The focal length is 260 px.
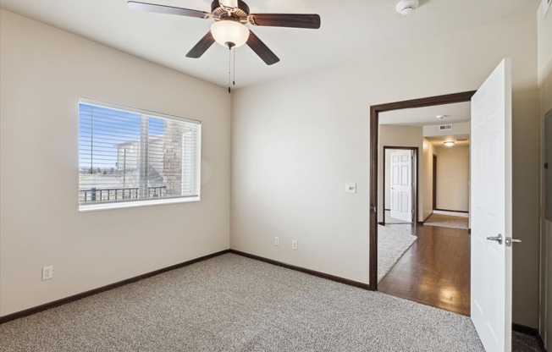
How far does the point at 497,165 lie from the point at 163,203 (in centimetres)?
345

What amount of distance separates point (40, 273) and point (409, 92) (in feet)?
13.3

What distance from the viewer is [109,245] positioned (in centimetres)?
293

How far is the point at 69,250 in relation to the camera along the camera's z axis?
2.63m

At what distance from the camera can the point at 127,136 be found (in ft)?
10.3

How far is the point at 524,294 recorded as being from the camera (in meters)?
2.20

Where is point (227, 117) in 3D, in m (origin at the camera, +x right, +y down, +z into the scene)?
(-0.79, -0.96, 4.32)

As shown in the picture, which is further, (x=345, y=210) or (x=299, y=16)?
(x=345, y=210)

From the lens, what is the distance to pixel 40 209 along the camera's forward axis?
8.07 feet

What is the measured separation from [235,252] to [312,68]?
3.00 meters

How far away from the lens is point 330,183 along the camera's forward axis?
334 centimetres

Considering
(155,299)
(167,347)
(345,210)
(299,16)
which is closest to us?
(299,16)

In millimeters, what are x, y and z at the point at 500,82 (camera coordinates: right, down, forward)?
(1480, -616, 1740)

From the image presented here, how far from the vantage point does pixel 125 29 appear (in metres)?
2.52

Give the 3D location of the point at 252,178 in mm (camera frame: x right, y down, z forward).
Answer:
(-363, 46, 4125)

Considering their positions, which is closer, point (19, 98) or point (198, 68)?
point (19, 98)

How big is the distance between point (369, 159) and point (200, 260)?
109 inches

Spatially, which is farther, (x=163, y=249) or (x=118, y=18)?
(x=163, y=249)

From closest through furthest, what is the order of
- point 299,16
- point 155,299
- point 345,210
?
1. point 299,16
2. point 155,299
3. point 345,210

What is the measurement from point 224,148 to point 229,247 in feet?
5.39

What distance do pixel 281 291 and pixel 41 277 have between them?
2.33m

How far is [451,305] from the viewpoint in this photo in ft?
8.79

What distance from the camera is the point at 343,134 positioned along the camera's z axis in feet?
10.6
